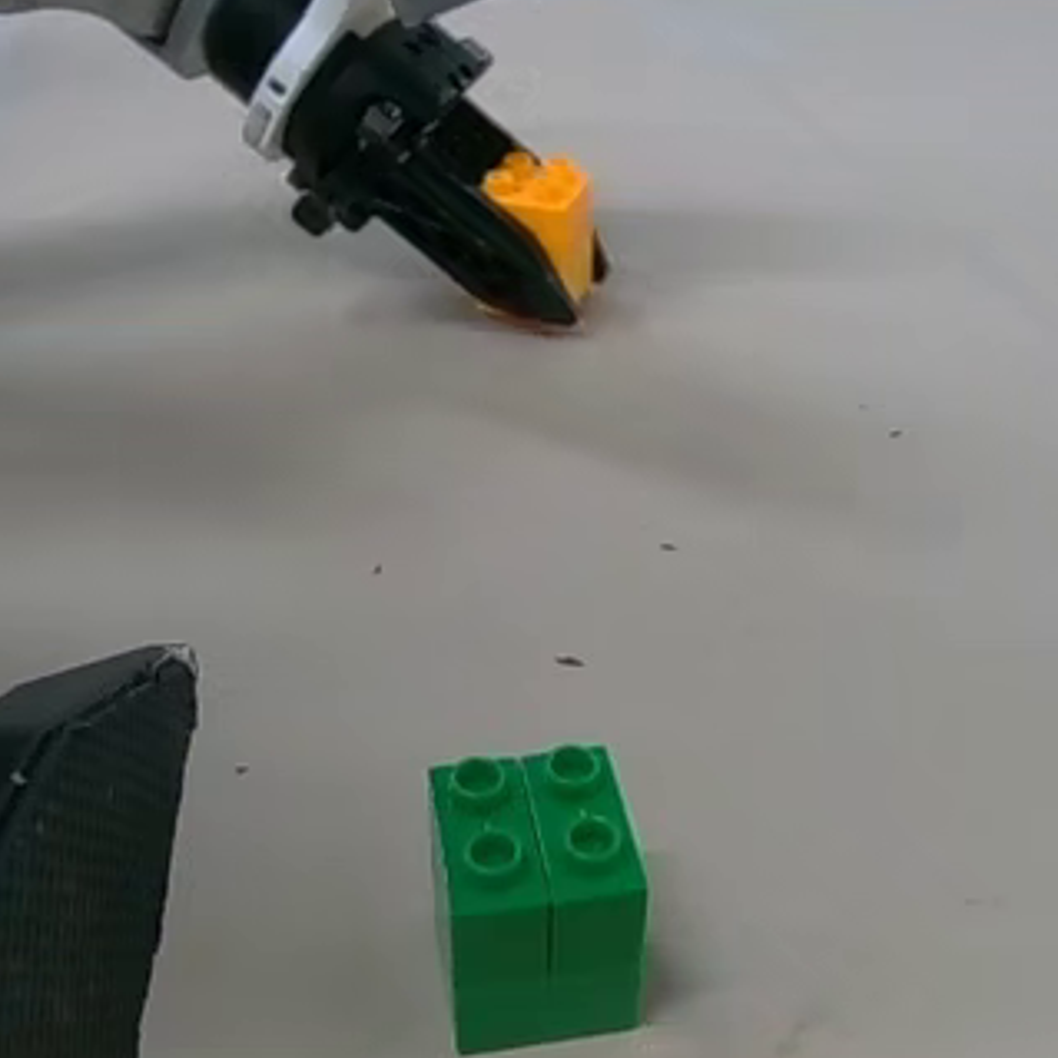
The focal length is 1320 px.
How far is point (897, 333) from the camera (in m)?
0.416
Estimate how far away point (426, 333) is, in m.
0.400
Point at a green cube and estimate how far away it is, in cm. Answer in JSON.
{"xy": [529, 893], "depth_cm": 18.8}
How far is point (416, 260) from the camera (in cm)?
44.3
